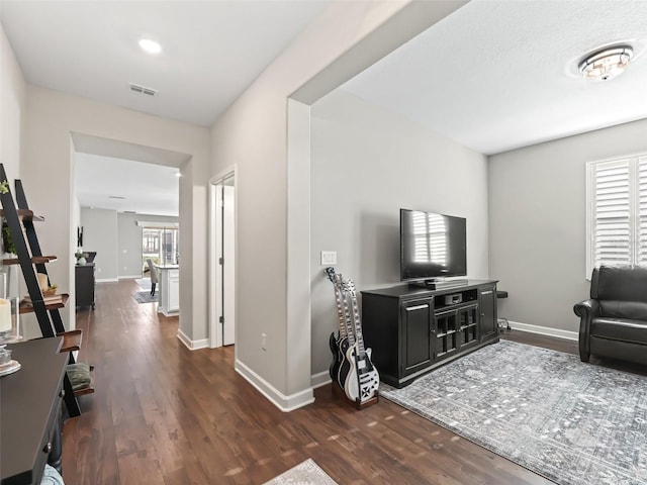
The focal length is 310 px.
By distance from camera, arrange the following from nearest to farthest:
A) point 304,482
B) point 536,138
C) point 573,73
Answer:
point 304,482 → point 573,73 → point 536,138

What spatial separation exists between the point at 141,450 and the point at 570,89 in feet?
15.5

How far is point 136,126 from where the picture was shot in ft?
11.1

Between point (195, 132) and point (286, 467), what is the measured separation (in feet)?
12.0

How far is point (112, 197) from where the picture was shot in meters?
8.55

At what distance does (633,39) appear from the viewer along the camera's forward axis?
2.29m

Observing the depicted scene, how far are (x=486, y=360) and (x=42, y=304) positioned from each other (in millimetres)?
4031

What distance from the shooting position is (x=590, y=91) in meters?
3.09

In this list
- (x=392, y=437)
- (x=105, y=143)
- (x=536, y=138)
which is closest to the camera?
(x=392, y=437)

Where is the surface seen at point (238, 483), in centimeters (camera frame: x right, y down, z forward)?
(-46, 129, 163)

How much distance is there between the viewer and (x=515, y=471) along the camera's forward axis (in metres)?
1.72

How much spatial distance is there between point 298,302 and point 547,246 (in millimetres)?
4060

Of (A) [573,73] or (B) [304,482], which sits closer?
(B) [304,482]

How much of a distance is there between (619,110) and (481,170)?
1737mm

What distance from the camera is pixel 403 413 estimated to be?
232cm

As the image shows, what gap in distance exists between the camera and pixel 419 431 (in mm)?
2092

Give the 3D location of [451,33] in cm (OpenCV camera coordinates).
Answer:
(94, -154, 225)

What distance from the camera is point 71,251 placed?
3.04m

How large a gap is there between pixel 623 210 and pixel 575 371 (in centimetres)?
228

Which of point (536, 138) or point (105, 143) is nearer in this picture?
point (105, 143)

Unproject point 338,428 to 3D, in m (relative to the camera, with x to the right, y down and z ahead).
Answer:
(0.10, 1.30, 2.12)

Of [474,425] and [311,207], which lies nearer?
[474,425]

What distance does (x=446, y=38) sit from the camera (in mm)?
2303
